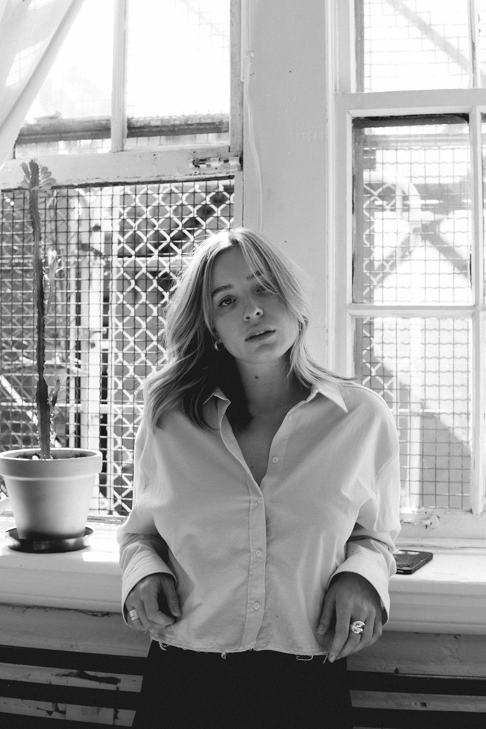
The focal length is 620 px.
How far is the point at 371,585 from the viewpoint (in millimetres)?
1083

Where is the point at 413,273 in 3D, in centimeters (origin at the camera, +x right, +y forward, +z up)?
(45, 166, 24)

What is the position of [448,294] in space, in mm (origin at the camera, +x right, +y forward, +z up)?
(541, 1642, 183)

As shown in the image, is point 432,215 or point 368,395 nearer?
point 368,395

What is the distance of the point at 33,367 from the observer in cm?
189

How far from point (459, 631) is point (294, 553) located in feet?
1.68

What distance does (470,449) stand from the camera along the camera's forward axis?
163cm

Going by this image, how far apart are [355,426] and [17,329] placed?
1.19 meters

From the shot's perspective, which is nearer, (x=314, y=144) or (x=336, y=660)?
(x=336, y=660)

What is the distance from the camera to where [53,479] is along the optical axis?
150 cm

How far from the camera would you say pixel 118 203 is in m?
1.88

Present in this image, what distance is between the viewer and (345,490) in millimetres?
1114

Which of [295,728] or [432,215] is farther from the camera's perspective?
[432,215]

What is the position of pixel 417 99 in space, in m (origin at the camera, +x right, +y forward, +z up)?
(0.45, 1.61, 0.68)

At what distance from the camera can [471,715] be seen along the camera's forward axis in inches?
50.3

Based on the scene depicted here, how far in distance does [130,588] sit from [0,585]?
0.52 metres

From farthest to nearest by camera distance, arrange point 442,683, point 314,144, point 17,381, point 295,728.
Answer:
point 17,381
point 314,144
point 442,683
point 295,728

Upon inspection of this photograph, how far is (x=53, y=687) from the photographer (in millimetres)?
1428

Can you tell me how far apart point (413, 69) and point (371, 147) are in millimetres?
236

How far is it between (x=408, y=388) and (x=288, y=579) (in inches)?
29.8

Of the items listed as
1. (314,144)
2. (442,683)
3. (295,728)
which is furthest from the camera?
(314,144)

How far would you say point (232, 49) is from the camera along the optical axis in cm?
175

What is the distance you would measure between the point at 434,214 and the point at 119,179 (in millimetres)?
868
